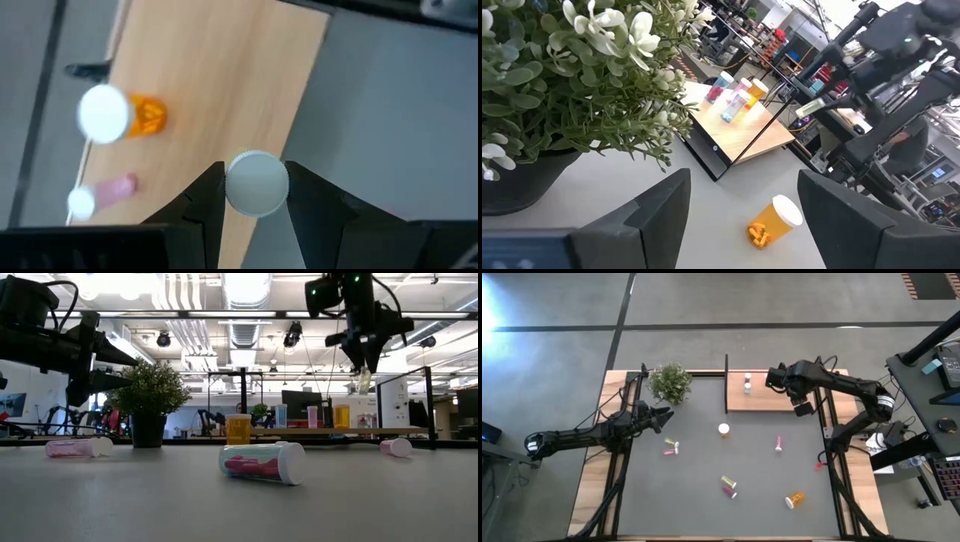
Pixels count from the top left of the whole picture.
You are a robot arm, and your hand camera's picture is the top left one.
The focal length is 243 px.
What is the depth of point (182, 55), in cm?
24.3
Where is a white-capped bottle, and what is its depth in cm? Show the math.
Position in the image: (256, 183)
Edge pixels: (256, 150), (256, 218)
Apparent size = 218 - 150 = 68 px
True size ≈ 2.7 cm
Depth = focal length × true size / apparent size = 243 × 2.7 / 68 = 9.6 cm
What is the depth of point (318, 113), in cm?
27.0
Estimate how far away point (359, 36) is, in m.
0.25
